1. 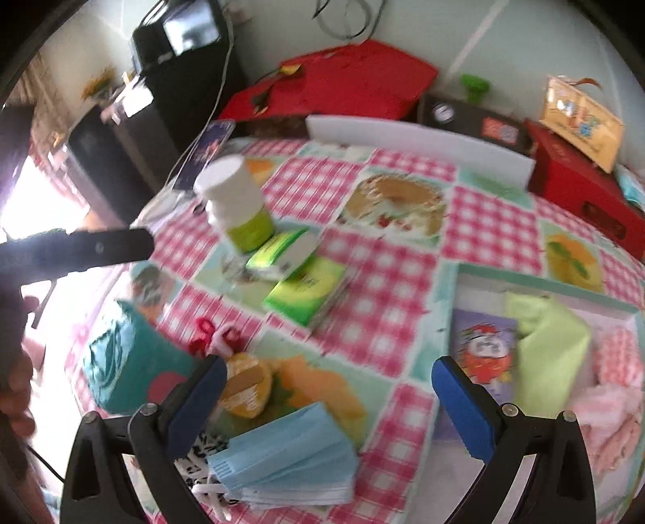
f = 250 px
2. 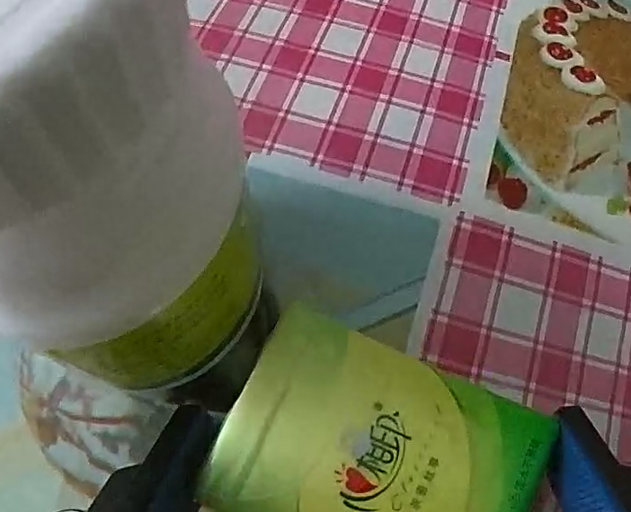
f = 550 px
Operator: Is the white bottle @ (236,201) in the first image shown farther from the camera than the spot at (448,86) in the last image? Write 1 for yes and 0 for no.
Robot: 1
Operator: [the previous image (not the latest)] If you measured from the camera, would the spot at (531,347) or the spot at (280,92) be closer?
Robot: The spot at (531,347).
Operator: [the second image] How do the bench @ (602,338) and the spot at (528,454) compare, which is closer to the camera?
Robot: The spot at (528,454).
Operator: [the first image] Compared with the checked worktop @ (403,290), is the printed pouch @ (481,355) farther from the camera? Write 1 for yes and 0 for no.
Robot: 0
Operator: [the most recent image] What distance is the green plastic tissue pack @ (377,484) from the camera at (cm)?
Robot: 9.5 centimeters.
